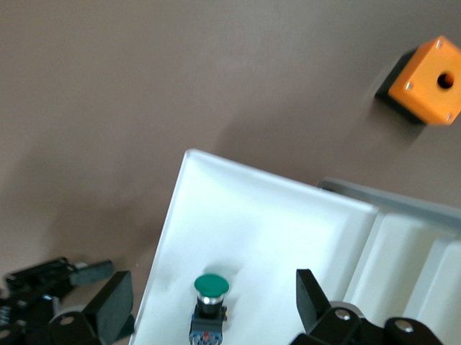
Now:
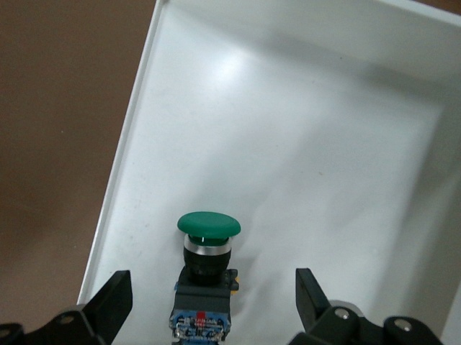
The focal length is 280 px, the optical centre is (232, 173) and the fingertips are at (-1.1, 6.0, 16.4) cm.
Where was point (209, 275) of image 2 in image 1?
[210, 314]
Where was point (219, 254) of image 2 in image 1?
[216, 303]
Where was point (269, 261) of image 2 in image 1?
[245, 301]
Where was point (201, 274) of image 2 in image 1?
[206, 313]
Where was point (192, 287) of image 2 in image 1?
[201, 319]
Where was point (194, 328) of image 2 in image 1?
[202, 340]
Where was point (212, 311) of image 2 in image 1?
[212, 331]
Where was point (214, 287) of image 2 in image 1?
[213, 318]
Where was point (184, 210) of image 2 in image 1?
[197, 275]
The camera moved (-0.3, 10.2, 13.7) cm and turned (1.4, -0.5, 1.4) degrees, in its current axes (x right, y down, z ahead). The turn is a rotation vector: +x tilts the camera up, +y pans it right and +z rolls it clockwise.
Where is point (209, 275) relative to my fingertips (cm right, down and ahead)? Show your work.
Same point in image 1: (210, 314)
Lens distortion: small
Without the rotation = (210, 314) rotated by (-1.4, 0.5, -1.4) degrees = (216, 323)
Disparity in y = 323 − 275 = 48 px
Pixels from centre = 323 − 173 = 150 px
Depth = (focal length × move down − pixels from centre × move ahead) / disparity = (280 × 10.2 − 150 × 13.7) / 48 = (2856 − 2055) / 48 = 801 / 48 = 16.7 cm
Right of the camera = (x − centre x) × depth / focal length = (209 − 232) × 16.7 / 280 = -1.4 cm
Down from the camera = (y − centre y) × depth / focal length = (275 − 173) × 16.7 / 280 = 6.1 cm
From the fingertips = (right, down, depth) − fingertips = (-1.4, 6.1, 16.7) − (-1.1, 6.0, 16.4) = (-0.3, 0.1, 0.3) cm
Would the fingertips close on that exact spot? yes
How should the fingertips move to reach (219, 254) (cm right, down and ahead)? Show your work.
Same point in image 1: (216, 303)
Lens distortion: small
Without the rotation = (216, 303) rotated by (-1.4, 0.5, -1.4) degrees = (222, 312)
Disparity in y = 312 − 254 = 58 px
Pixels from centre = 312 − 173 = 139 px
Depth = (focal length × move down − pixels from centre × move ahead) / disparity = (280 × 10.2 − 139 × 13.7) / 58 = (2856 − 1904.3) / 58 = 951.7 / 58 = 16.4 cm
Right of the camera = (x − centre x) × depth / focal length = (219 − 232) × 16.4 / 280 = -0.8 cm
Down from the camera = (y − centre y) × depth / focal length = (254 − 173) × 16.4 / 280 = 4.7 cm
From the fingertips = (right, down, depth) − fingertips = (-0.8, 4.7, 16.4) − (-1.1, 6.0, 16.4) = (0.3, -1.3, 0.0) cm
Would the fingertips close on that exact spot? maybe
